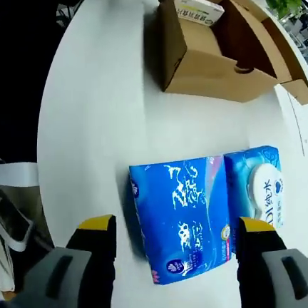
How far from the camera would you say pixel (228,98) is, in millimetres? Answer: 220
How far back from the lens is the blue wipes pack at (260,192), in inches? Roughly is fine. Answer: 5
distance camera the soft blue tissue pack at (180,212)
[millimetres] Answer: 127
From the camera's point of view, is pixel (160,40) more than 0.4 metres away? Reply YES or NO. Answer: NO
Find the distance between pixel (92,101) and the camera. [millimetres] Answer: 188
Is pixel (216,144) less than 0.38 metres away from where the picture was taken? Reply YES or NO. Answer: YES
